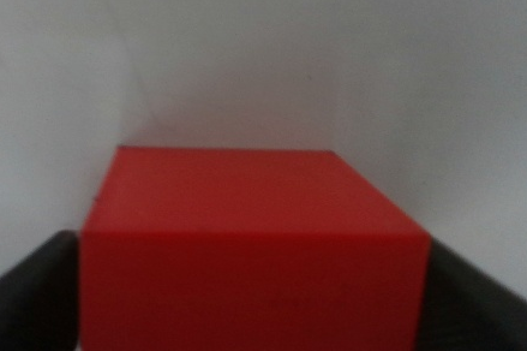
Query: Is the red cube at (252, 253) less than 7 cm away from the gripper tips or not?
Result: Yep.
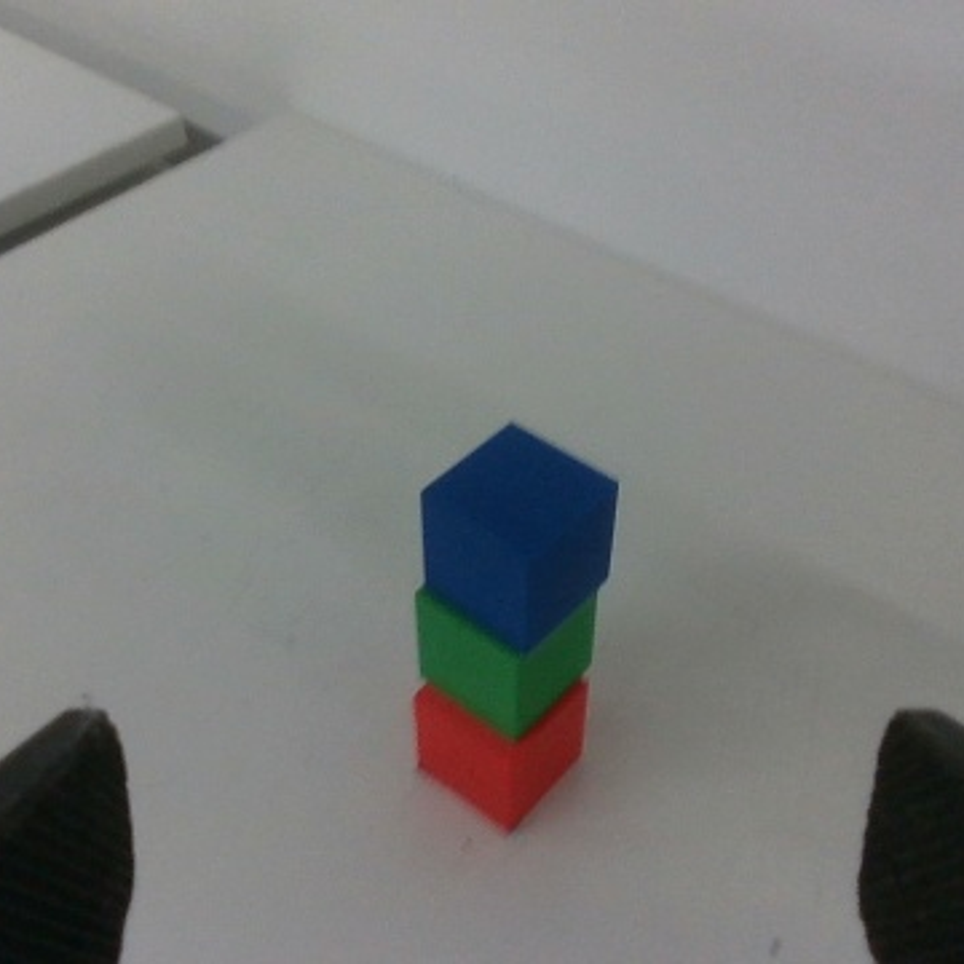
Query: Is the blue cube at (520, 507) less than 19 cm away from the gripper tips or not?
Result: Nope.
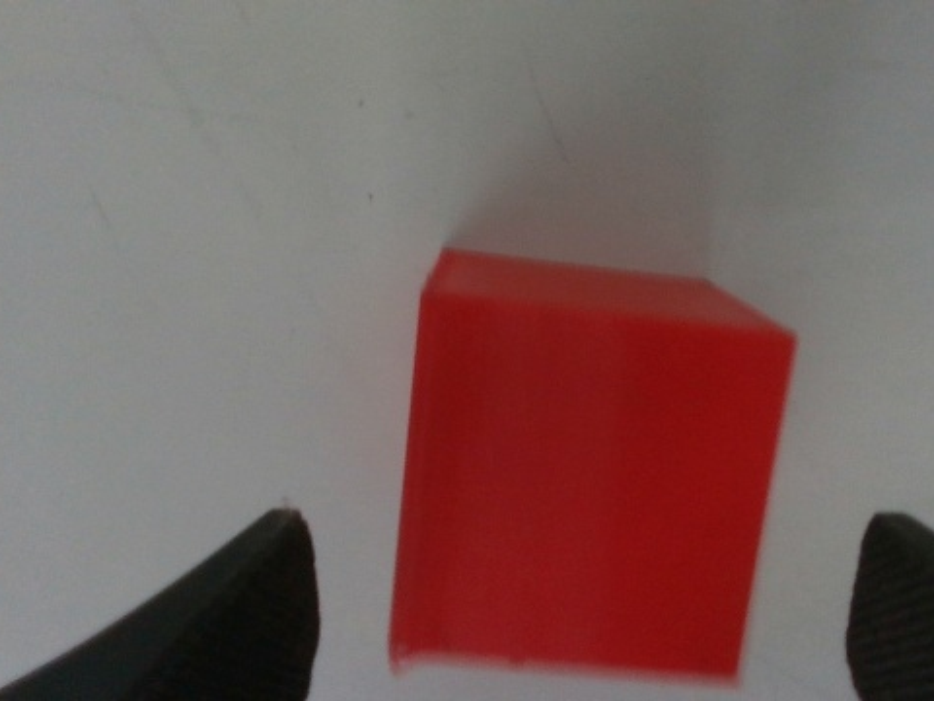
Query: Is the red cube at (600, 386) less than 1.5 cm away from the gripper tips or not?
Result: Nope.
